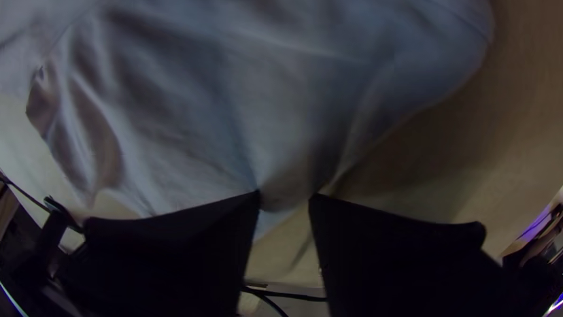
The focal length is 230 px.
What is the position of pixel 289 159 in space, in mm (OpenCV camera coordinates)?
(3, 0, 93)

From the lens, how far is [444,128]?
0.274 ft

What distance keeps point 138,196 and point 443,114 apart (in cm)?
15.1

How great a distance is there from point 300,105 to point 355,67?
0.023 m

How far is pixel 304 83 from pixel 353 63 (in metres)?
0.017

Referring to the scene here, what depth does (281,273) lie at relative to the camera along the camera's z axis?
17.9cm

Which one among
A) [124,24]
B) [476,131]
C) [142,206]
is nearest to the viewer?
[124,24]

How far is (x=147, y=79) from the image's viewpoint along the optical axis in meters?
0.072

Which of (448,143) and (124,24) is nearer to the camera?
(124,24)

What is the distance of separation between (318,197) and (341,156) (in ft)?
0.073

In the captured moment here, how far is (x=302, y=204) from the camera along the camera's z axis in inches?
4.49

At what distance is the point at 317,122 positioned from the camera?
8.1 centimetres

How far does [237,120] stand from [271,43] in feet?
0.101

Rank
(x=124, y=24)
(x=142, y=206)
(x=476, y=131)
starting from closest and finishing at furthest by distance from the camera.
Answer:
(x=124, y=24) < (x=476, y=131) < (x=142, y=206)

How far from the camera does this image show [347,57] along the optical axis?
0.065 metres

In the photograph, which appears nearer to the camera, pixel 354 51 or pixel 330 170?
pixel 354 51

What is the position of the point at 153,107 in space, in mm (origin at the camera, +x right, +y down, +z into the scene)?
(-51, -19, 81)

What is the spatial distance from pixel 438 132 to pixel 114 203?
178mm

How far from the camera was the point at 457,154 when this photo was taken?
93 mm

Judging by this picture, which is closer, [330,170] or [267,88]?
[267,88]

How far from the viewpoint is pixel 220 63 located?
0.069 m

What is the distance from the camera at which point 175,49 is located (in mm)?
65

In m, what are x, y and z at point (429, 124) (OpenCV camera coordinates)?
(0.062, -0.013, 0.083)
